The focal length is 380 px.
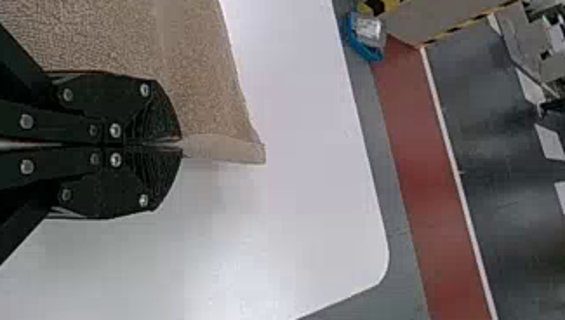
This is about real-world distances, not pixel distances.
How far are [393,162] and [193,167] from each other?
2.003 metres

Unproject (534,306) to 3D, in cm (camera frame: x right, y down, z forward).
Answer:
(224.8, 131.1, 325.0)

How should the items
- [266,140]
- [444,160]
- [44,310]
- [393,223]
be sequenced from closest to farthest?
[44,310] → [266,140] → [393,223] → [444,160]

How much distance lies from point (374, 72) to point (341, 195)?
2054 millimetres

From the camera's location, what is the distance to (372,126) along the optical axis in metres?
2.095

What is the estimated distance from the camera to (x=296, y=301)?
30.2 centimetres

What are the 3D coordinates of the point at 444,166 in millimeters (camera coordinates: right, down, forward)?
(1169, 44, 2651)

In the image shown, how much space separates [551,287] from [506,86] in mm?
2616

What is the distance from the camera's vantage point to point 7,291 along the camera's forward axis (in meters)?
0.190

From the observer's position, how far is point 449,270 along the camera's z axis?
2278mm

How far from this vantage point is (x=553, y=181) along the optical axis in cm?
542.8

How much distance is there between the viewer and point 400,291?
1854mm

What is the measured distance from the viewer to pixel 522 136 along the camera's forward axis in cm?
475.8

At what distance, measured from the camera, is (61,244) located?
209mm

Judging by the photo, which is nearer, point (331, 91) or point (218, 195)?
point (218, 195)

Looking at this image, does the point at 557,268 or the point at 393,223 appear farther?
the point at 557,268

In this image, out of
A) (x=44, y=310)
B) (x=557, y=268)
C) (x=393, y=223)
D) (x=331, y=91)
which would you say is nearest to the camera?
(x=44, y=310)

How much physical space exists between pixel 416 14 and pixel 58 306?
2.567m

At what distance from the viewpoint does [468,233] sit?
103.37 inches

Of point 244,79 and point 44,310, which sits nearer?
point 44,310

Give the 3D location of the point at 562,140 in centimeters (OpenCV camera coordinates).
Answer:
(571.7, -40.3, 726.3)

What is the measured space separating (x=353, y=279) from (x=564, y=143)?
29.251 ft

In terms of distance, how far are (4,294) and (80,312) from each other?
3.5 centimetres
